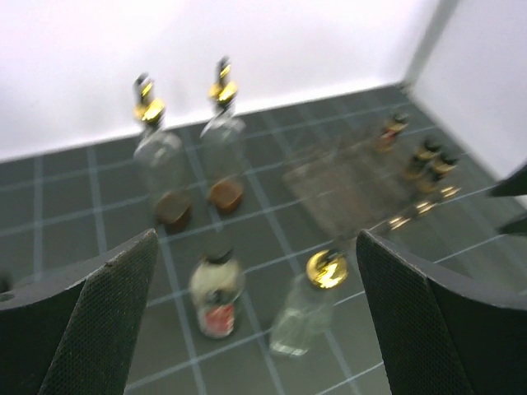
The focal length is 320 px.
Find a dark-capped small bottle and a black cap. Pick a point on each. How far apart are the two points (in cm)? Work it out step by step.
Dark-capped small bottle: at (398, 123), depth ≈ 70.8 cm
Black cap: at (218, 248), depth ≈ 31.4 cm
Gap across the image ≈ 40.2 cm
Depth gap = 70.8 − 31.4 = 39.4 cm
Straight-line distance = √(gap across the image² + depth gap²) = √(40.2² + 39.4²) = 56.3 cm
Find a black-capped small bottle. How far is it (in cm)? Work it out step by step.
Location: (216, 280)
Opposite edges: (191, 282), (243, 289)
Size in the image = √((243 − 191)² + (289 − 282)²) = 52 px
Physical size ≈ 6.2 cm
Distance = focal length × physical size / size in the image = 320 × 6.2 / 52 = 38.2 cm
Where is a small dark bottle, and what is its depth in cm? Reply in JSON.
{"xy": [429, 150], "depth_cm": 66.3}
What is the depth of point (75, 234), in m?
0.584
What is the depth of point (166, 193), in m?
0.515
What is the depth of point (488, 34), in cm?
76.5
